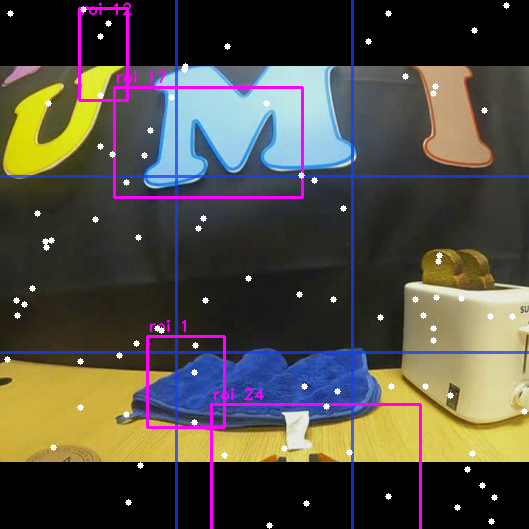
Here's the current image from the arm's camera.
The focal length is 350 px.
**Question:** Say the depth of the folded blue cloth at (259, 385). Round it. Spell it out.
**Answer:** thirty-nine centimetres

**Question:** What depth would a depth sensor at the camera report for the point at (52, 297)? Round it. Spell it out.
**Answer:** sixty-one centimetres

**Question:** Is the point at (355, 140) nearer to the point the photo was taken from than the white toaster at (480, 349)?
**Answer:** no

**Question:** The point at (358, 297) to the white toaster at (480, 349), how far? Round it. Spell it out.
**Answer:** twenty-nine centimetres

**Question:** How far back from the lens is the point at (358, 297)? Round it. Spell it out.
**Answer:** fifty-seven centimetres

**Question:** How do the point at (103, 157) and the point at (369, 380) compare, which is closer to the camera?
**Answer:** the point at (369, 380)

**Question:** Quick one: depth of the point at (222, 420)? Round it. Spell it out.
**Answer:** thirty-three centimetres

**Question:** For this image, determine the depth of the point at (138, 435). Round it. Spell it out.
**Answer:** thirty-two centimetres

